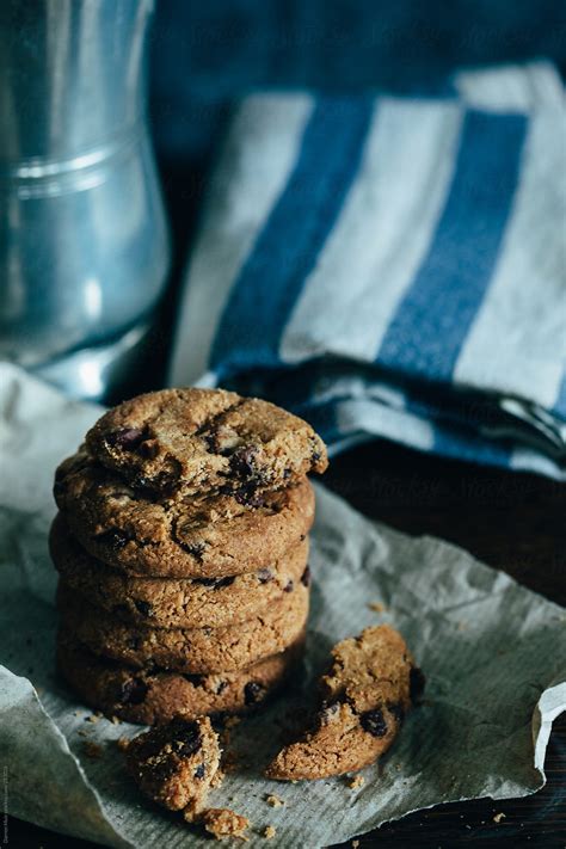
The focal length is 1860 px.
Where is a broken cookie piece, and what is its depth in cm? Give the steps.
Position in the image: (355, 708)
Edge pixels: (296, 780), (404, 640)
Size in the image = √((404 - 296)² + (780 - 640)²) = 177 px
Physical size ≈ 4.5 cm
Depth = focal length · physical size / size in the image = 1860 · 4.5 / 177 = 47.3 cm
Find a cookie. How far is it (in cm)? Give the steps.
Position in the image: (173, 592)
Edge pixels: (63, 578), (305, 583)
Size in the image = √((305 - 63)² + (583 - 578)²) = 242 px
Physical size ≈ 6.0 cm
Depth = focal length · physical size / size in the image = 1860 · 6.0 / 242 = 46.1 cm
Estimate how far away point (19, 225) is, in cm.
54.5
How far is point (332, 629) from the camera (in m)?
0.51
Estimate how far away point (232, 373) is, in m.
0.58
